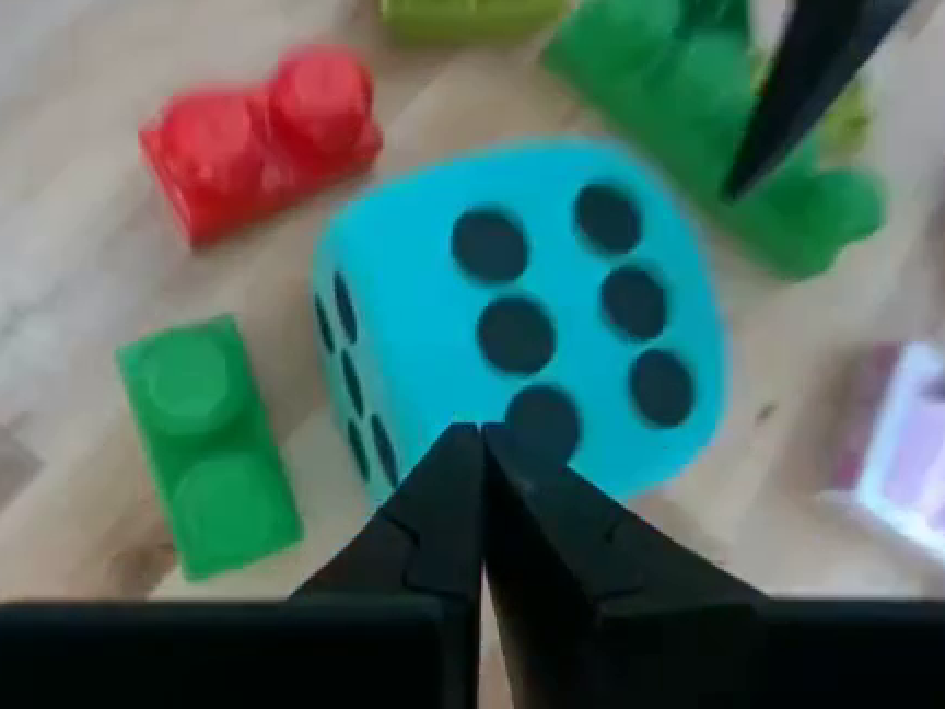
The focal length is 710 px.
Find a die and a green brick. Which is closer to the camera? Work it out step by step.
Die: pixel (517, 311), depth ≈ 14.2 cm
Green brick: pixel (187, 377), depth ≈ 16.6 cm
Comparison: 14.2 < 16.6
Answer: die
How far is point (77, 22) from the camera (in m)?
0.209
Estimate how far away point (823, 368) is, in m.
0.262
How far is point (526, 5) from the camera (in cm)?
22.5
